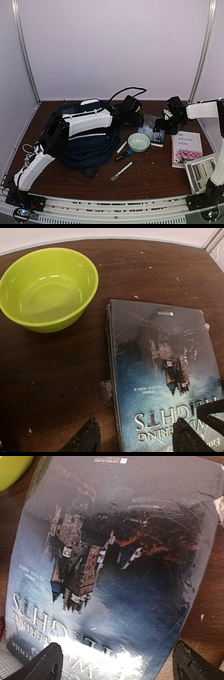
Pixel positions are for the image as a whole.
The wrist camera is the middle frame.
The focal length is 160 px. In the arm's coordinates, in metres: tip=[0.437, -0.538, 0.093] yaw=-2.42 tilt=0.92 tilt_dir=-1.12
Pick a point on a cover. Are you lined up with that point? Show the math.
Cover: at (164, 367)
Going straight down, the gripper lands at: (118, 422)
Offset right in the picture ~ 0.050 m
Offset up in the picture ~ 0.060 m
Picture right, in the arm's axes = (cos(yaw), sin(yaw)) = (cos(-2.42), sin(-2.42)) = (-0.751, -0.661)
Picture up, in the arm's axes = (-sin(yaw), cos(yaw)) = (0.661, -0.751)
Move = offset right * picture right + offset up * picture up = 0.050 * (-0.751, -0.661) + 0.060 * (0.661, -0.751) = (0.002, -0.078) m
New position = tip + move = (0.437, -0.538) + (0.002, -0.078) = (0.439, -0.616) m
Length of the move = sqrt(0.002**2 + (-0.078)**2) = 0.078 m
Lined up (within 0.02 m)? 0.078 >= 0.02, so no
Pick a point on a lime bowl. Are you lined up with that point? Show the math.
Lime bowl: at (47, 286)
Going straight down, the gripper lands at: (118, 422)
Offset right in the picture ~ -0.108 m
Offset up in the picture ~ 0.155 m
Picture right, in the arm's axes = (cos(yaw), sin(yaw)) = (cos(-2.42), sin(-2.42)) = (-0.751, -0.661)
Picture up, in the arm's axes = (-sin(yaw), cos(yaw)) = (0.661, -0.751)
Move = offset right * picture right + offset up * picture up = -0.108 * (-0.751, -0.661) + 0.155 * (0.661, -0.751) = (0.184, -0.045) m
New position = tip + move = (0.437, -0.538) + (0.184, -0.045) = (0.621, -0.583) m
Length of the move = sqrt(0.184**2 + (-0.045)**2) = 0.189 m
Lined up (within 0.02 m)? 0.189 >= 0.02, so no
